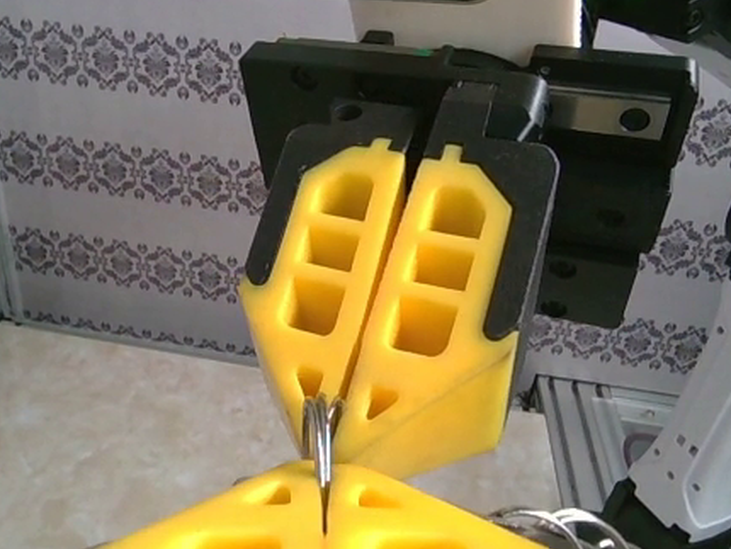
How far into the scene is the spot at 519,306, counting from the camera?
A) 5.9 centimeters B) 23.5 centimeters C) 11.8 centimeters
C)
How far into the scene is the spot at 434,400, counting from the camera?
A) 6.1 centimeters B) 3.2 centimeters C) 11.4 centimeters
C)
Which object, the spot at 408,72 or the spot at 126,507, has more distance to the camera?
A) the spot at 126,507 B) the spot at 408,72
A)
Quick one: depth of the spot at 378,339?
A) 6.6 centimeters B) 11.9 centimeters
B)
